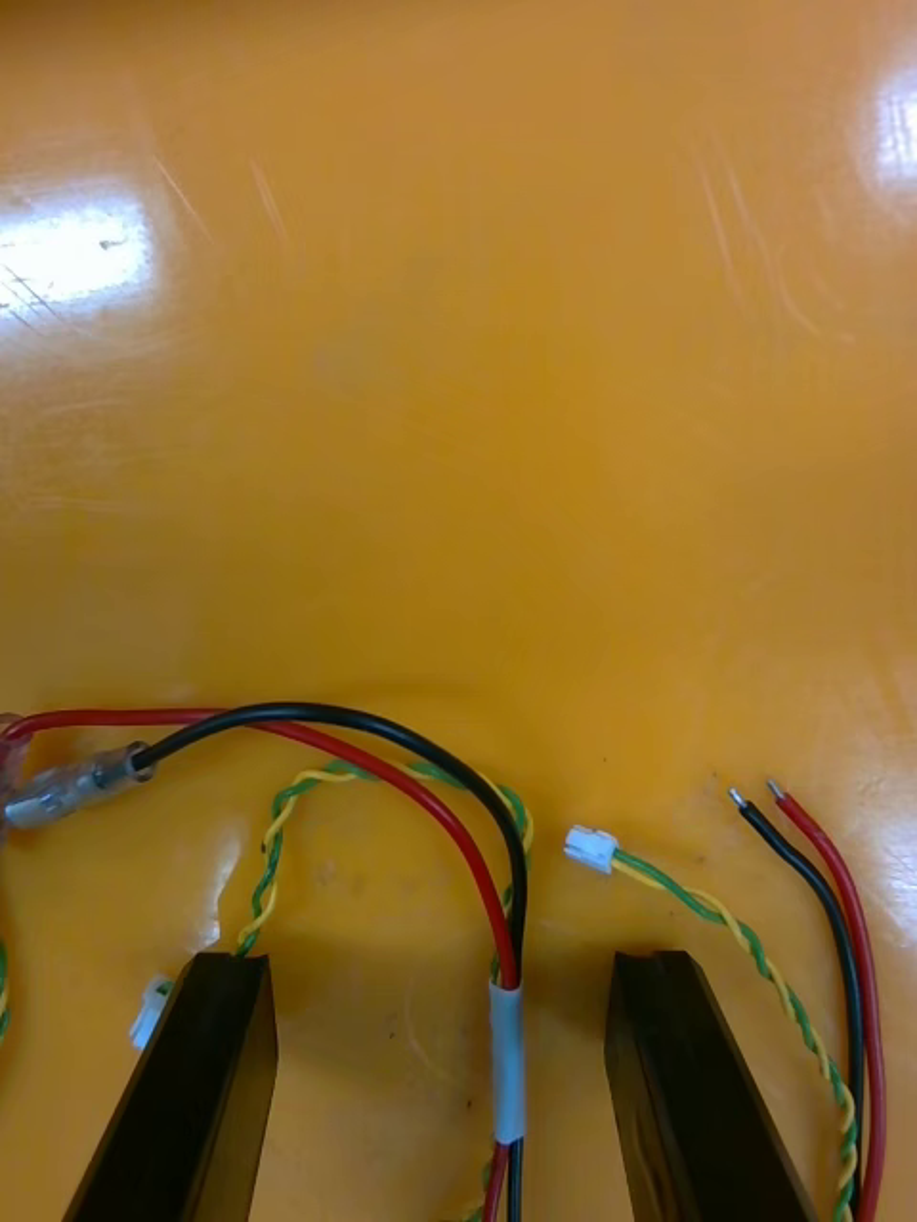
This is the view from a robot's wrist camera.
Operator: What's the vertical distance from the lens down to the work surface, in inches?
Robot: Approx. 3.3 inches.
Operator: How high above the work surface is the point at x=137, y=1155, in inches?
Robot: Approx. 1.2 inches.
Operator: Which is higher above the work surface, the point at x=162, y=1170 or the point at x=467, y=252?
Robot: The point at x=162, y=1170.
